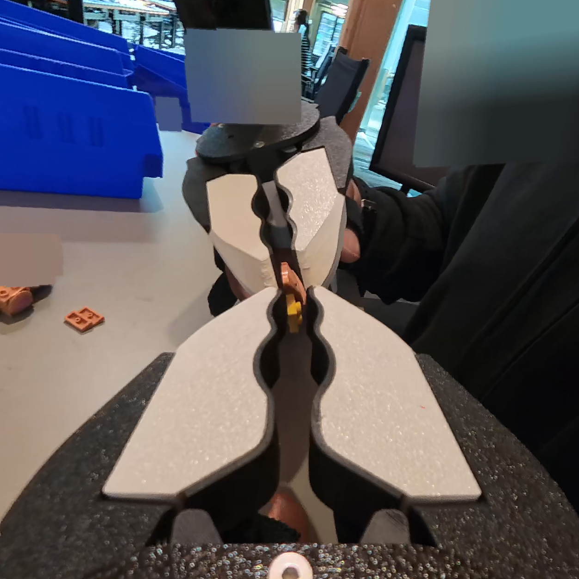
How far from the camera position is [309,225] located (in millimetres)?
162

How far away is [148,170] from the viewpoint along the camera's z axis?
0.387 meters

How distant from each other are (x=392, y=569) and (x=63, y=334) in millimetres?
238

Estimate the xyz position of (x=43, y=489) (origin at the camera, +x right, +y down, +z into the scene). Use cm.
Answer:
(-4.2, 3.4, 6.1)

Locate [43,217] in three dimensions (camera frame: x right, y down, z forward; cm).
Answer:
(-21.1, -5.9, 33.1)

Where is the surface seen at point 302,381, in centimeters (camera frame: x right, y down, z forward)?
(0.9, 6.3, 24.5)

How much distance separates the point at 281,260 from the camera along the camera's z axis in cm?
17.9

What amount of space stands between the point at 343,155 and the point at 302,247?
0.215 ft

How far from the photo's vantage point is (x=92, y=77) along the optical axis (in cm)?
49.5

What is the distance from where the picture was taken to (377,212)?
1.153 feet

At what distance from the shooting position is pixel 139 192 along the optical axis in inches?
15.76

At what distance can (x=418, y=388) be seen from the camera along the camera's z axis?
0.268 feet

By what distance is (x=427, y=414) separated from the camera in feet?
0.246

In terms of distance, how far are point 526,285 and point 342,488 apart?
224mm

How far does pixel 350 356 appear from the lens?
9.1cm
